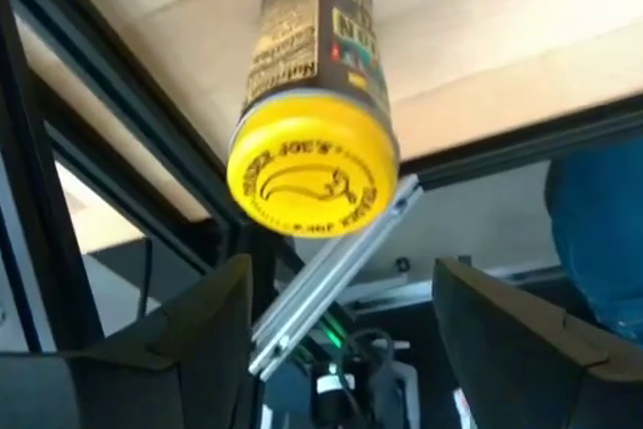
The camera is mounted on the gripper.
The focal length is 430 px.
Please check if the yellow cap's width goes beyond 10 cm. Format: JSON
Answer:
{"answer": false}
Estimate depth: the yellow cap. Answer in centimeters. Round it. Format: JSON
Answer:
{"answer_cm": 12}
